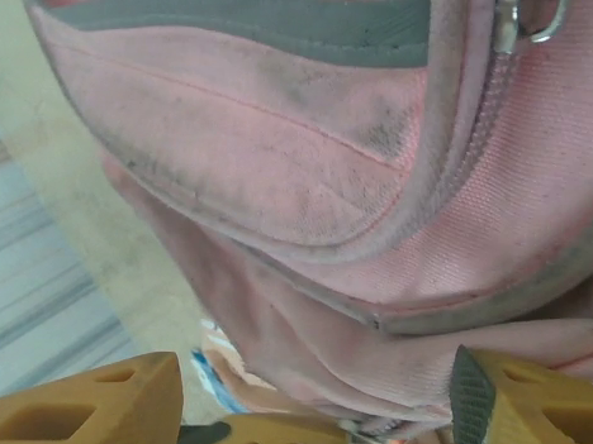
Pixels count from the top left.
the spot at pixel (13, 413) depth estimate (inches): 3
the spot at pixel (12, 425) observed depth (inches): 3
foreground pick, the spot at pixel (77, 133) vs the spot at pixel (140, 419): spot at pixel (140, 419)
